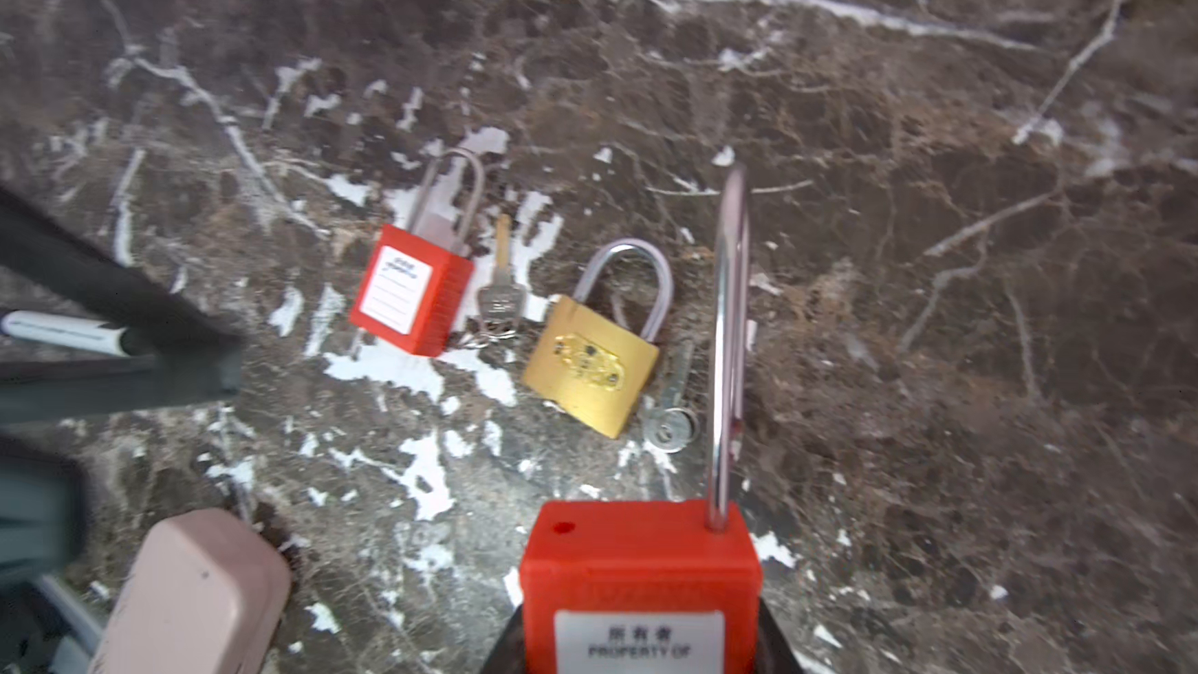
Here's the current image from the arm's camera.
A point further along the ray from the red plastic-bodied padlock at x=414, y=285 past the steel shackle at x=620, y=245 lies on which side of the steel shackle, right or left?
right
If the camera were centred on the red plastic-bodied padlock and should pan to centre the steel shackle, which pan direction would be an error, right or left?
left
